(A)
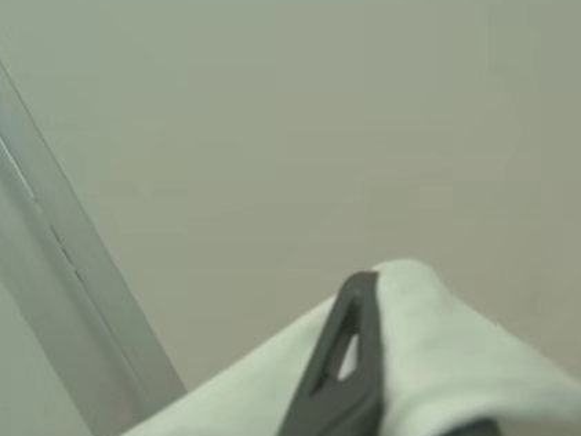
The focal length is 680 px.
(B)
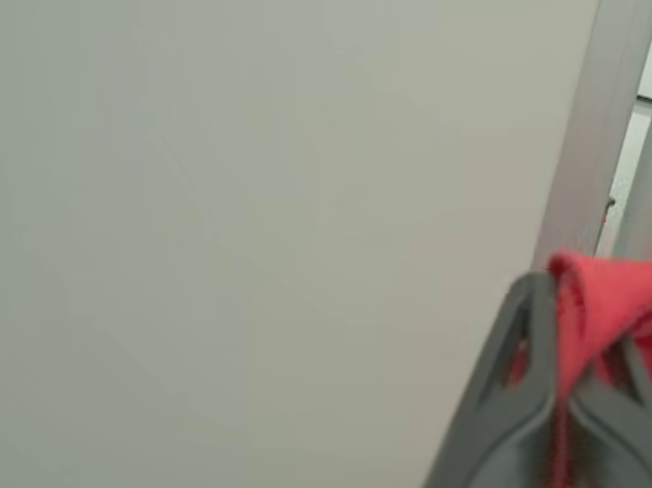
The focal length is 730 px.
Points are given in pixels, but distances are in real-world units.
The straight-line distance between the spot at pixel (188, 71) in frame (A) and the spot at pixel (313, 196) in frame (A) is 11.3 centimeters.
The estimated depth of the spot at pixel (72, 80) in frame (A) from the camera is 46.5 centimeters.
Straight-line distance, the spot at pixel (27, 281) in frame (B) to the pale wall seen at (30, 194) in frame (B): 3.8 centimeters.
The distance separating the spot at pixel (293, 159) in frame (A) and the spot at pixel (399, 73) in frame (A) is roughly 8.3 centimeters.
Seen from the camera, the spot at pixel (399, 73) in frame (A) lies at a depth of 39.2 centimeters.
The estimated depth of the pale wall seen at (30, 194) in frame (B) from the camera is 36.6 centimeters.
